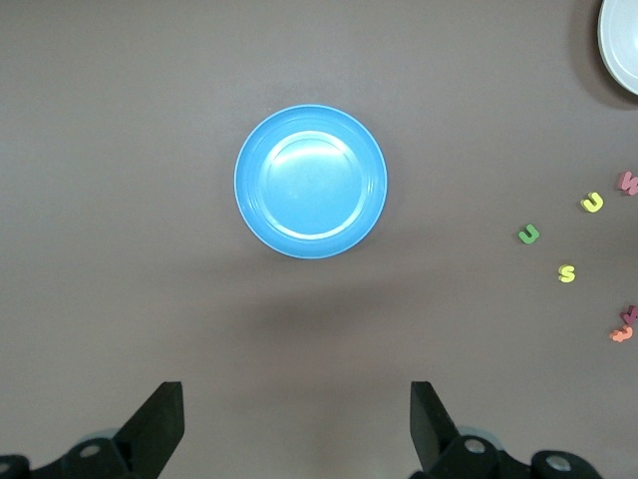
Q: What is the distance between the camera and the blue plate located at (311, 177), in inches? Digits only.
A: 20.2
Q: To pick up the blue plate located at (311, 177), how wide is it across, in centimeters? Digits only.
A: 19.6
